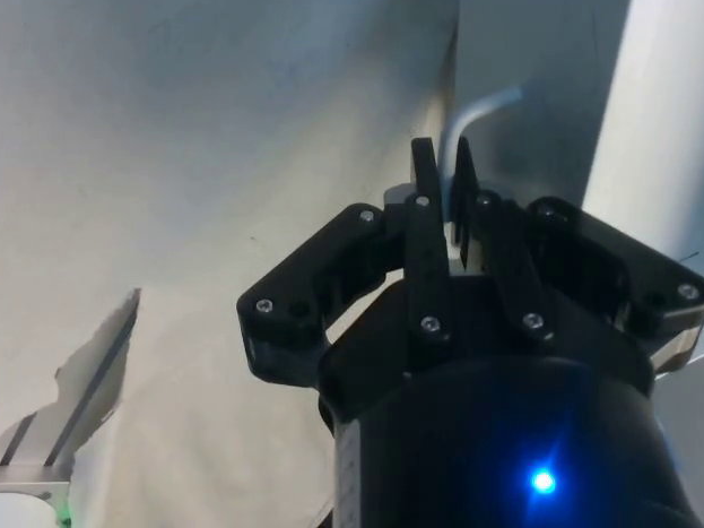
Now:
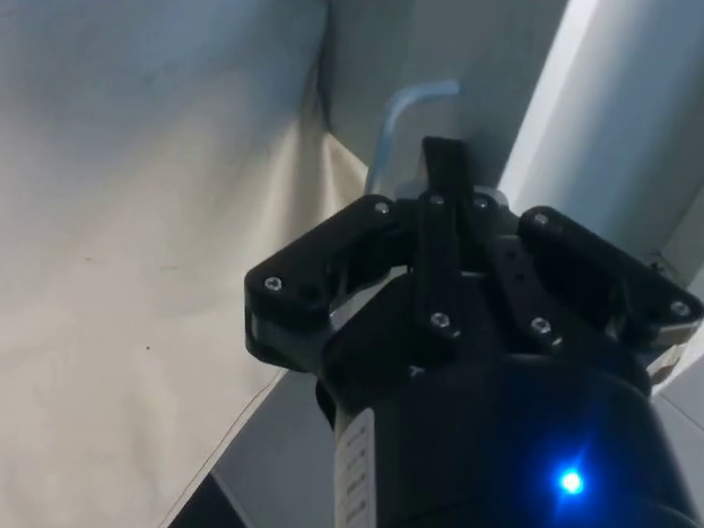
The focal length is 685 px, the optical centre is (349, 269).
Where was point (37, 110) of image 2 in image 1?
[199, 103]
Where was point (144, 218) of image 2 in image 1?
[297, 200]
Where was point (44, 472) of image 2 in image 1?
[225, 432]
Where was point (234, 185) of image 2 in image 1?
[380, 166]
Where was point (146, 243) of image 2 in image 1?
[301, 223]
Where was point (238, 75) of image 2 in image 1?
[377, 58]
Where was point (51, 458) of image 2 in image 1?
[230, 420]
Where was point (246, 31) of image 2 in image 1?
[382, 15]
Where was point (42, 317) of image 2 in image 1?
[215, 290]
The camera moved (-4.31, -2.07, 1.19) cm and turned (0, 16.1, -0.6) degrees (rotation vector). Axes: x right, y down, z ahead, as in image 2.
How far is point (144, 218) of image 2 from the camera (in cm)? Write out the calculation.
Match in image 1: (297, 200)
Lens distortion: small
With the camera's turn undone = (297, 200) rotated by (0, -16.1, 0.6) degrees = (94, 194)
Shift in x = 94 - 144 = -50 px
Pixels from centre = 94 - 349 = -255 px
Depth = (focal length * move right - pixels from centre * move ahead) / shift = (685 * (-4.31) - (-255) * 1.19) / (-50) = (-2952.35 - (-303.45)) / (-50) = -2648.9 / (-50) = 53.0 cm
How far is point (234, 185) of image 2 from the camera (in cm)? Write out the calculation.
Match in image 1: (380, 166)
Lens distortion: small
With the camera's turn undone = (380, 166) rotated by (0, -16.1, 0.6) degrees = (186, 163)
Shift in x = 186 - 234 = -48 px
Pixels from centre = 186 - 349 = -163 px
Depth = (focal length * move right - pixels from centre * move ahead) / shift = (685 * (-4.31) - (-163) * 1.19) / (-48) = (-2952.35 - (-193.97)) / (-48) = -2758.38 / (-48) = 57.5 cm
